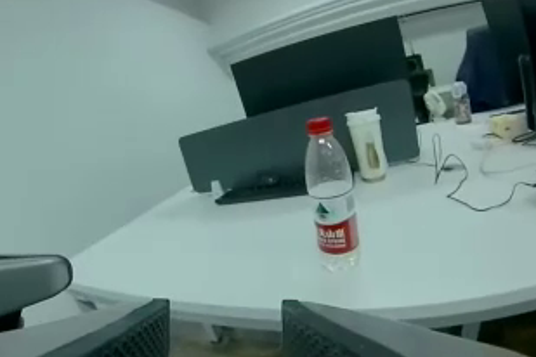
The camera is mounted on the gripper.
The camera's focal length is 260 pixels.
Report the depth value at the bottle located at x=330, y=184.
335 millimeters
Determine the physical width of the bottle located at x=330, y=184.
56 millimeters
